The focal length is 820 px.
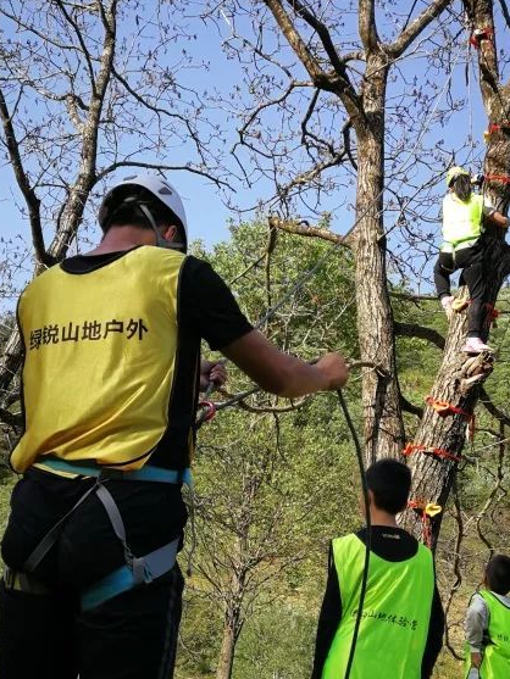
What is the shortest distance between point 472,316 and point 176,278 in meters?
4.21

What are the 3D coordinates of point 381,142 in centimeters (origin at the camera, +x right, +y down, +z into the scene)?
(107, -167, 689)

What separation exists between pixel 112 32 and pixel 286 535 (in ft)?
38.2

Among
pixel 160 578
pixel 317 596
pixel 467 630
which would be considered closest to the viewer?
pixel 160 578

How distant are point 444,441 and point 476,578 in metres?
15.2

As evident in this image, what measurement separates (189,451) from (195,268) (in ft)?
1.47

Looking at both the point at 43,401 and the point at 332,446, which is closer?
the point at 43,401

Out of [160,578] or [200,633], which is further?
[200,633]

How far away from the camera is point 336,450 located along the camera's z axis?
720 inches

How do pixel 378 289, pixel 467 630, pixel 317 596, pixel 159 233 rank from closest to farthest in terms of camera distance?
pixel 159 233 < pixel 467 630 < pixel 378 289 < pixel 317 596

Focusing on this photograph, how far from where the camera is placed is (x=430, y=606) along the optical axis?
11.9 feet

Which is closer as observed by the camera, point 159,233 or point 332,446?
point 159,233

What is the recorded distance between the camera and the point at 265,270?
7.96 m

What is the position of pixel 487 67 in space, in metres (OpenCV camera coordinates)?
(1.82, -2.13, 6.36)

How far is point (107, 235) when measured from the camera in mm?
2296

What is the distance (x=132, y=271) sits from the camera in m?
2.02

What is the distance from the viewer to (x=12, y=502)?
202 centimetres

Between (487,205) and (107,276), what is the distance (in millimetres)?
4487

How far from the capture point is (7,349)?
755 cm

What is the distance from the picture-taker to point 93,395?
6.43 ft

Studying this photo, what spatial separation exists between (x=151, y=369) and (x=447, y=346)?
4.30 meters

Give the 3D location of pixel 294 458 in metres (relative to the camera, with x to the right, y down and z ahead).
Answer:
(0.87, 2.63, 17.86)

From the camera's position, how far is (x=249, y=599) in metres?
17.5
